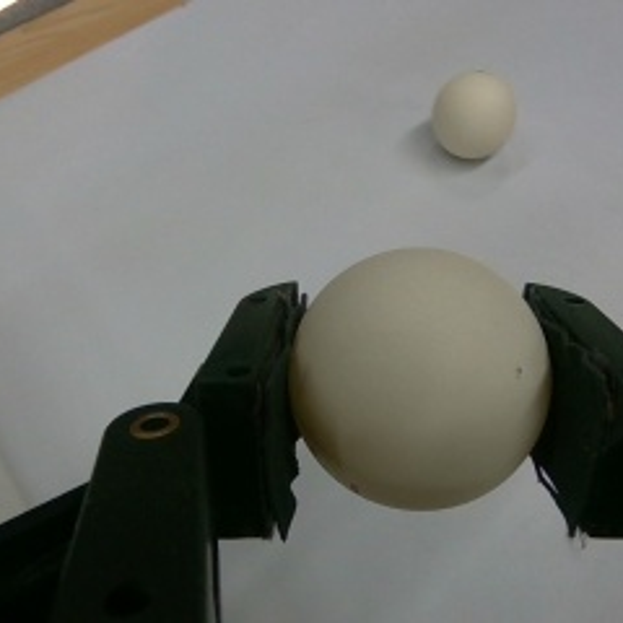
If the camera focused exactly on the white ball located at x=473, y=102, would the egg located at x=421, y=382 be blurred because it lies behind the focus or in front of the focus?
In front of the focus.

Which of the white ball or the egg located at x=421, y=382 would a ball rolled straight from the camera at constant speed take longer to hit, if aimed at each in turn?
The white ball.

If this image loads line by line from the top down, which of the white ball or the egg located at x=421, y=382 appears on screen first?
The white ball.

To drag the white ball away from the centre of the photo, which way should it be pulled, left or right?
Right.

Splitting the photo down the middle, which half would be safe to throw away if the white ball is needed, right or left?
Left.

